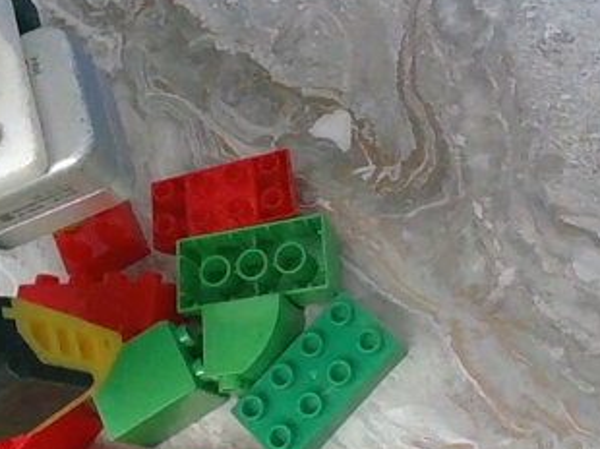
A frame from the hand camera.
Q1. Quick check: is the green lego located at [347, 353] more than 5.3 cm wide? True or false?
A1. false

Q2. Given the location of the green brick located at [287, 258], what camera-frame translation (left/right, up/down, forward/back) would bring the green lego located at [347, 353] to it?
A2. 2.5 cm to the left, 3.6 cm up and 2.0 cm forward

